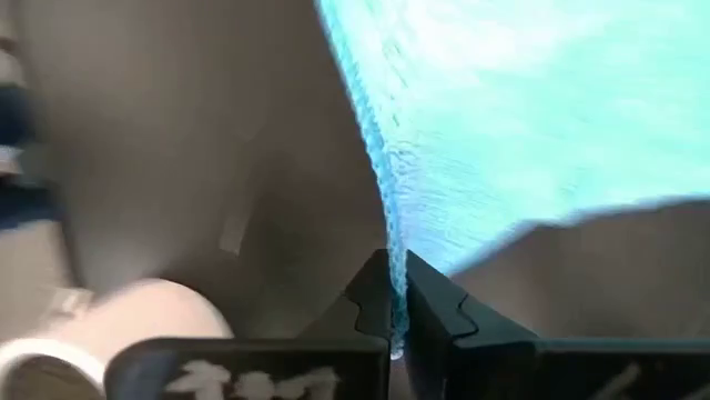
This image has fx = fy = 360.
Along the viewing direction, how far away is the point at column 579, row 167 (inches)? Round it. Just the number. 7
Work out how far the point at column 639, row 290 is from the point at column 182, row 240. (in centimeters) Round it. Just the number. 26
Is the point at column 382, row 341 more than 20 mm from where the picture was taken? yes
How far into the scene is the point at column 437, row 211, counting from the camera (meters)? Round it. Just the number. 0.18
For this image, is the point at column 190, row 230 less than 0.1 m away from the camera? no
